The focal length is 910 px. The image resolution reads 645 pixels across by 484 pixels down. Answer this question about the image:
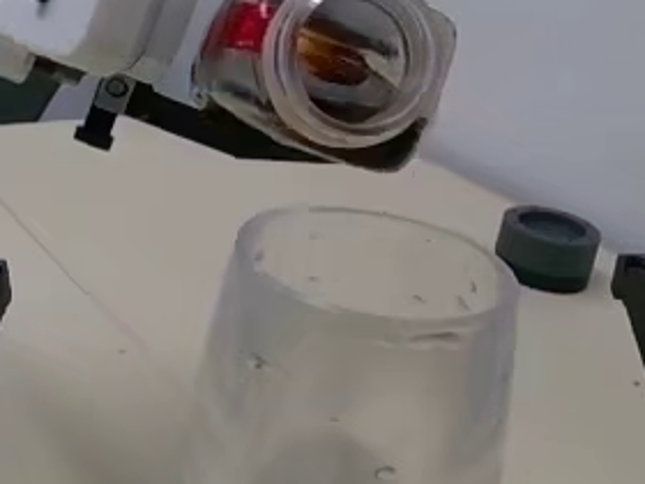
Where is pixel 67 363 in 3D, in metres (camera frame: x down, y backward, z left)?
(0.061, -0.447, 0.128)

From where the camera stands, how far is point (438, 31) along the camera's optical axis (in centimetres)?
22.5

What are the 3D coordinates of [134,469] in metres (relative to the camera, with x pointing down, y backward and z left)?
(0.097, -0.383, 0.080)

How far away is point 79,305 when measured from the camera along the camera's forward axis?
504 mm

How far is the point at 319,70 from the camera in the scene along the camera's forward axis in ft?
0.730

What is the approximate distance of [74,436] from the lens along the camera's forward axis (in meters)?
0.394

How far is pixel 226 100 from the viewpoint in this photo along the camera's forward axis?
235 mm

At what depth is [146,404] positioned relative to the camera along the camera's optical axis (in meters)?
0.427

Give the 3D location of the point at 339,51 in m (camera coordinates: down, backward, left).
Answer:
(-0.046, -0.222, -0.004)

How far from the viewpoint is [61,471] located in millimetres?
372

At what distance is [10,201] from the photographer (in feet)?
2.034

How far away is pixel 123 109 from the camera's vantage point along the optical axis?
254mm
